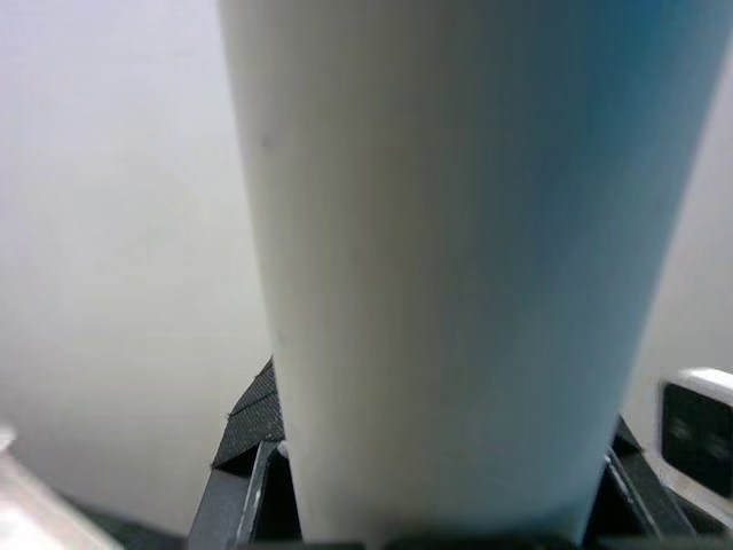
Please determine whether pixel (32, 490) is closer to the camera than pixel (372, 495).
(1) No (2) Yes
(1) No
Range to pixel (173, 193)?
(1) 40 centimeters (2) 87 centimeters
(1) 40 centimeters
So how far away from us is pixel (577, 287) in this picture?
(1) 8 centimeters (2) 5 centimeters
(2) 5 centimeters
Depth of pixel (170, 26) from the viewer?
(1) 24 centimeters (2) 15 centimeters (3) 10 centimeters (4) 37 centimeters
(4) 37 centimeters
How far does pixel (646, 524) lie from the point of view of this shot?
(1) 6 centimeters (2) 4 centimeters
(1) 6 centimeters
